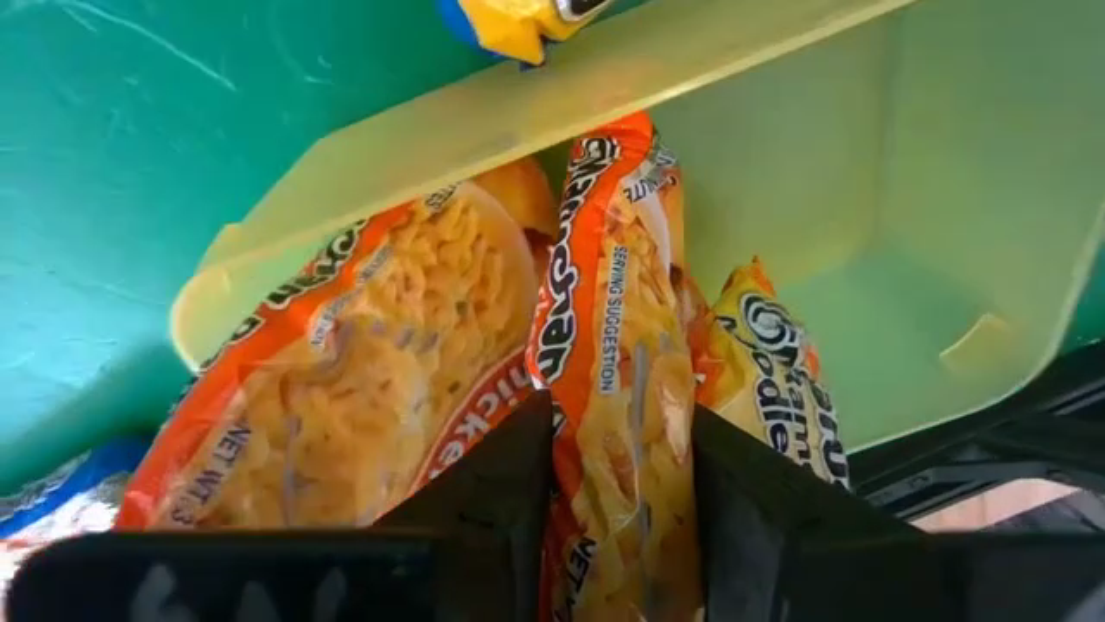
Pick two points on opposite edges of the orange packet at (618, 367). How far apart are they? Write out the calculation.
Real span ≈ 2.7 cm
Edge pixels: (527, 369), (691, 366)
Apparent span = √((691 - 527)² + (369 - 366)²) = 164 px
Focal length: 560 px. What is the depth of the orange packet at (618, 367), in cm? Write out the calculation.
Depth = focal length · real span / apparent span = 560 · 2.7 / 164 = 9.2 cm
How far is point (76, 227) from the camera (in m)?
0.153
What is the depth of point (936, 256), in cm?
17.8
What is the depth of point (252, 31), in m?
0.131
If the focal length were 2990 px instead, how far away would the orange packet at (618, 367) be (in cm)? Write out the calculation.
Depth = focal length · real span / apparent span = 2990 · 2.7 / 164 = 49.2 cm
